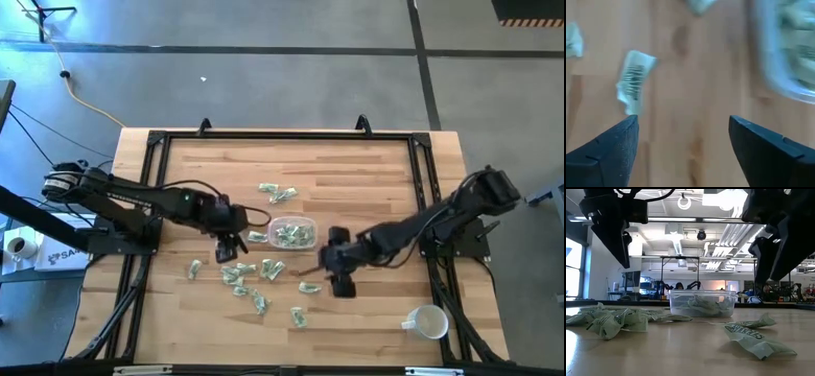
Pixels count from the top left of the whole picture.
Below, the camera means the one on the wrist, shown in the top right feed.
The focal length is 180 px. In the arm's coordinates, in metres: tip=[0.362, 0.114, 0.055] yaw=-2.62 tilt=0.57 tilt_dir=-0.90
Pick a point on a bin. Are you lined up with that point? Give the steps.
Bin: pixel (800, 52)
Spot straight below the gripper: (687, 124)
Offset right in the picture: about 0.101 m
Offset up in the picture: about 0.063 m
Picture right, in the arm's axes = (cos(yaw), sin(yaw)) = (cos(-2.62), sin(-2.62)) = (-0.867, -0.498)
Picture up, in the arm's axes = (-sin(yaw), cos(yaw)) = (0.498, -0.867)
Move = offset right * picture right + offset up * picture up = 0.101 * (-0.867, -0.498) + 0.063 * (0.498, -0.867) = (-0.056, -0.105) m
New position = tip + move = (0.362, 0.114) + (-0.056, -0.105) = (0.306, 0.009) m
Length of the move = sqrt((-0.056)^2 + (-0.105)^2) = 0.119 m
Lined up (within 0.02 m)? 0.119 >= 0.02, so no
